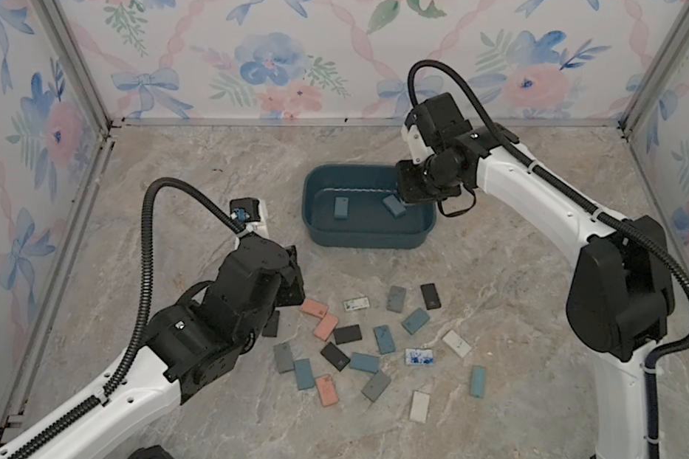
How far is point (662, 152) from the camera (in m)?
1.17
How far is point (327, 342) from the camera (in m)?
0.91
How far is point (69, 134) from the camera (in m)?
1.15
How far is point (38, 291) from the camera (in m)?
1.01
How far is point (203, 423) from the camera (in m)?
0.83
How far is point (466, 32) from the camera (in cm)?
109.0
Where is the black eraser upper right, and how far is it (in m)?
(429, 293), 0.965 m
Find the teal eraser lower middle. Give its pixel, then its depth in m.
(371, 364), 0.892 m
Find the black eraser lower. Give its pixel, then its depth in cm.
(332, 353), 89.9 cm
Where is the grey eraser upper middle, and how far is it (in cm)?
(396, 303), 95.0 cm
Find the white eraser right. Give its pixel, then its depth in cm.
(461, 347), 90.0 cm
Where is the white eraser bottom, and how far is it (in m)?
(419, 408), 0.844 m
